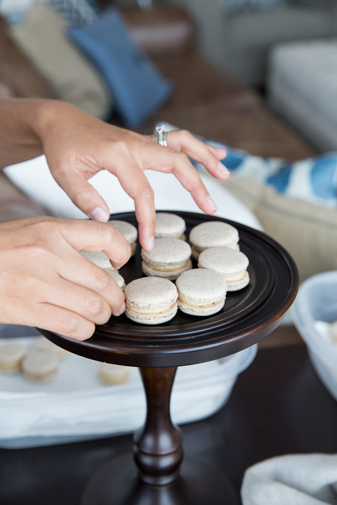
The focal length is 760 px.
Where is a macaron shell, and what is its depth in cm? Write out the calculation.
Pixel: (150, 293)
Edges: (125, 293), (177, 293)
Size in pixels = 177 - 125 = 52 px
Real size: about 5.1 cm
Distance = focal length * real size / size in pixels = 760 * 5.1 / 52 = 74.5 cm
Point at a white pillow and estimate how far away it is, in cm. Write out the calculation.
Pixel: (115, 194)
Edges: (6, 174), (253, 214)
Size in pixels = sqrt((253 - 6)^2 + (214 - 174)^2) = 250 px
Real size: about 36.5 cm
Distance = focal length * real size / size in pixels = 760 * 36.5 / 250 = 111.0 cm
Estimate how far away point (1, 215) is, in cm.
100.8
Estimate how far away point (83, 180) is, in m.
0.769
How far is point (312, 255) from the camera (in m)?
1.117
